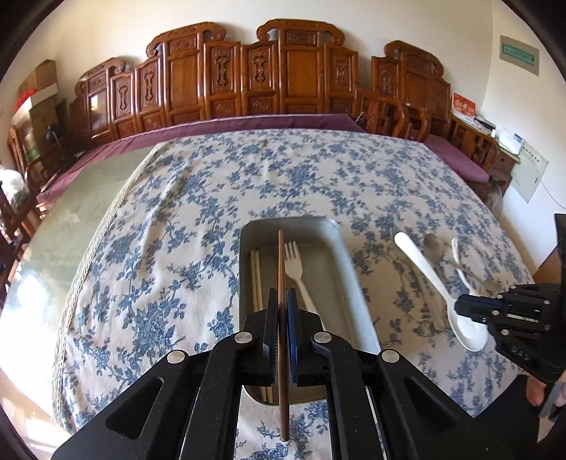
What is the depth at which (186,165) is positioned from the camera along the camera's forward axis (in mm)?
476

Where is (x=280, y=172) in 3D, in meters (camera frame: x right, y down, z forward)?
(-0.005, -0.147, 0.450)

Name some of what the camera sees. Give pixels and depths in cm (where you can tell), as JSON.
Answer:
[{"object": "brown chopstick", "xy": [281, 255]}, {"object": "grey tray", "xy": [354, 283], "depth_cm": 21.7}]

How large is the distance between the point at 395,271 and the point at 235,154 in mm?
447

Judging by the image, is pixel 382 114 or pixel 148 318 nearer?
pixel 148 318

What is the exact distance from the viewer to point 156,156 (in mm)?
525

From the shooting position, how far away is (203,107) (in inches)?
41.78

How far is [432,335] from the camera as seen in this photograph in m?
0.215

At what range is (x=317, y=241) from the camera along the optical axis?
0.995 ft

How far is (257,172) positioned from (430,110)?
151.5cm

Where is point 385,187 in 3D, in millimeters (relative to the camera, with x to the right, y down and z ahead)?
(223, -116, 428)

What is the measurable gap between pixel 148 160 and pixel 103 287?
41.9cm

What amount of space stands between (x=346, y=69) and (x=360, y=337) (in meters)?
1.411

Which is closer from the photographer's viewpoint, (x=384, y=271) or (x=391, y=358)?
(x=391, y=358)

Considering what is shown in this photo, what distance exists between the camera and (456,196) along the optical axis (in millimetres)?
438

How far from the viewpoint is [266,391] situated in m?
0.180

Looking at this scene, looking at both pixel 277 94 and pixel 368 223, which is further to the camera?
pixel 277 94

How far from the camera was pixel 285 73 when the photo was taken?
992mm
